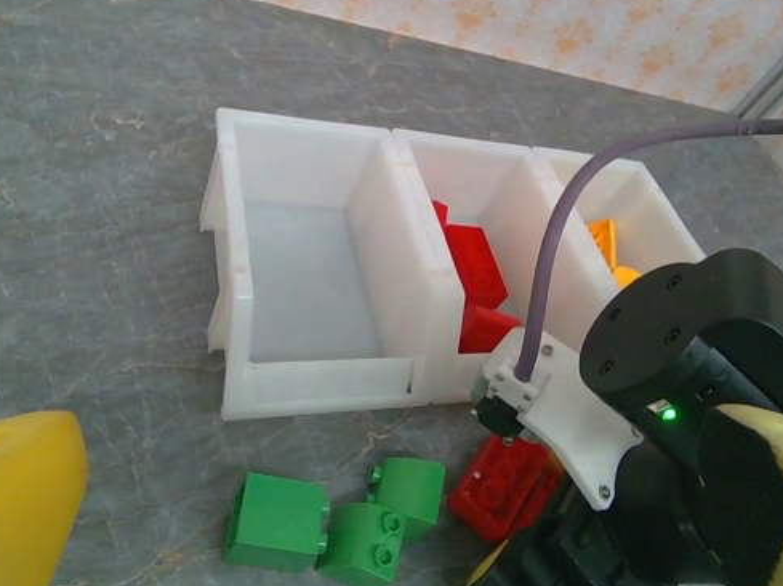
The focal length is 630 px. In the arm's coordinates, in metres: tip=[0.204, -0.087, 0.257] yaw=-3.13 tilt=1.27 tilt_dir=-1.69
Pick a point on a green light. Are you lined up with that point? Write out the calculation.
Green light: pixel (666, 413)
Spot straight below the gripper: below the image
Offset right in the image ≈ 0.118 m
Offset up in the image ≈ 0.054 m
Image right, in the arm's axes = (cos(yaw), sin(yaw)) = (cos(-3.13), sin(-3.13)) = (-1.000, -0.012)
Image up, in the arm's axes = (-sin(yaw), cos(yaw)) = (0.012, -1.000)
Move = offset right × image right + offset up × image up = 0.118 × (-1.000, -0.012) + 0.054 × (0.012, -1.000) = (-0.117, -0.055) m
Goal = tip + move = (0.204, -0.087) + (-0.117, -0.055) = (0.087, -0.142) m
Length of the move = √((-0.117)² + (-0.055)²) = 0.129 m
Lined up (within 0.02 m)? 0.129 ≥ 0.02, so no
